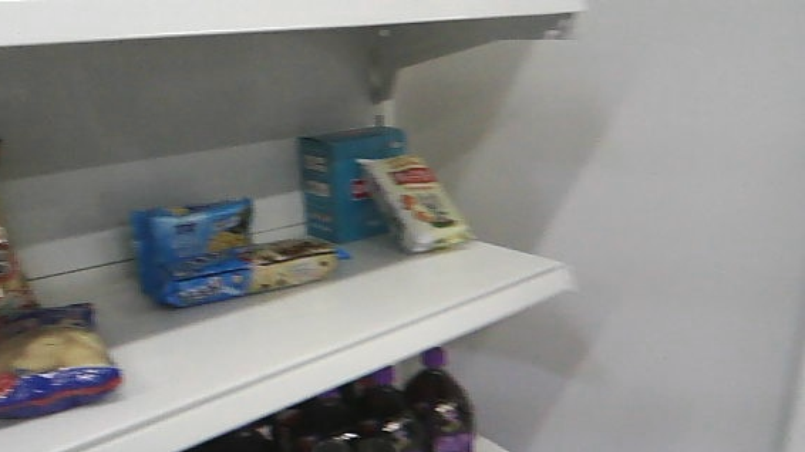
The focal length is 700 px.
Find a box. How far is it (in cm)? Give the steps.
Position in the image: (342, 212)
Edge pixels: (350, 131), (359, 238)
Size in pixels = √((359 - 350)² + (238 - 131)²) = 107 px
Physical size ≈ 15.2 cm
Distance = focal length · physical size / size in pixels = 700 · 15.2 / 107 = 99.4 cm
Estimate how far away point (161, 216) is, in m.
0.815
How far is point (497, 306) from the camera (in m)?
0.783
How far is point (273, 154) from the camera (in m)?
1.051
